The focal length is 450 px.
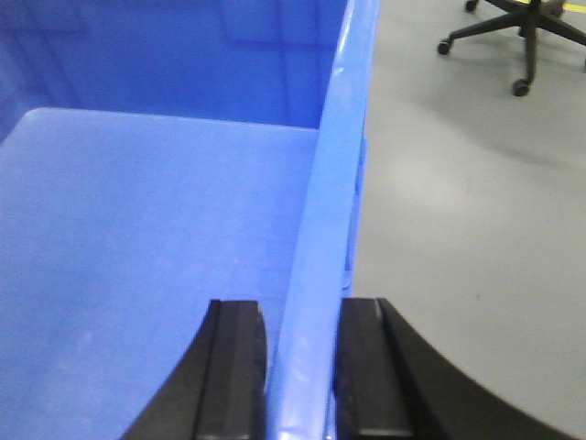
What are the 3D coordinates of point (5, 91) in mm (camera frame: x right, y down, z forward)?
(-208, -82, 329)

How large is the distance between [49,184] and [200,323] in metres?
0.172

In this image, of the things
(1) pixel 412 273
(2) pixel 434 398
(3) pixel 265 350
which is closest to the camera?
(2) pixel 434 398

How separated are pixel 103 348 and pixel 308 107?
21.5cm

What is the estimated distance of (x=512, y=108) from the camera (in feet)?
3.737

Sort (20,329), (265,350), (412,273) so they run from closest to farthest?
(265,350)
(20,329)
(412,273)

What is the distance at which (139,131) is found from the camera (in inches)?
15.30

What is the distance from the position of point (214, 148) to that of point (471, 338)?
86.6 centimetres

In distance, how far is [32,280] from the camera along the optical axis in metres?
0.318

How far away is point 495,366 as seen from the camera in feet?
3.326

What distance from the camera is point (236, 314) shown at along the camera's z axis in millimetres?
102

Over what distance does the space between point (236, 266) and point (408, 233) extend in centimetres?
88.9

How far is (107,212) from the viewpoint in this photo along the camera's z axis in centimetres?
34.7

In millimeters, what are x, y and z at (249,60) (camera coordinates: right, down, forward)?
(-33, -108, 341)

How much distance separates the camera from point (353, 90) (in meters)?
0.185

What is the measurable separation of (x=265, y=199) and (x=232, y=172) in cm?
3.6

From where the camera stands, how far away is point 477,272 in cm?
113.9

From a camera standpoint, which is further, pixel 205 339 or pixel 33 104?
pixel 33 104

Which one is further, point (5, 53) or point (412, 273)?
point (412, 273)

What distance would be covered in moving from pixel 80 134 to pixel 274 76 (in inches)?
7.19

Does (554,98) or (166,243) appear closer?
(166,243)

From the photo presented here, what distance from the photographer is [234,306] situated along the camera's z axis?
0.105 metres

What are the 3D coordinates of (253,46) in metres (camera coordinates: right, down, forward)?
(-0.030, -0.118, 0.341)
